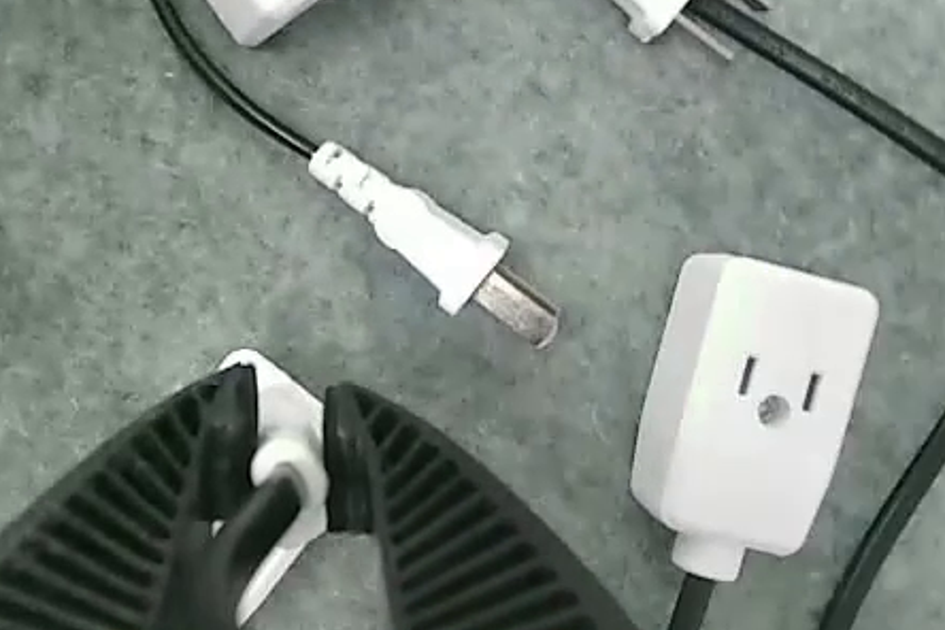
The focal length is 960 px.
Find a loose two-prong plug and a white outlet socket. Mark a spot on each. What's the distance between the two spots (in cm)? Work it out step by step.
Loose two-prong plug: at (443, 252), depth ≈ 17.0 cm
White outlet socket: at (752, 405), depth ≈ 16.7 cm
Offset in the image plane ≈ 5.9 cm
Depth offset = 17.0 - 16.7 = 0.3 cm
Straight-line distance = sqrt(offset in the image plane^2 + depth offset^2) = sqrt(5.9^2 + 0.3^2) = 5.9 cm
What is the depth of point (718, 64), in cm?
19.8
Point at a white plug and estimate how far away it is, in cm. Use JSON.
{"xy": [269, 467], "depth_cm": 12.3}
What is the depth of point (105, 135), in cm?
18.5
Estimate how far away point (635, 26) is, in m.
0.193
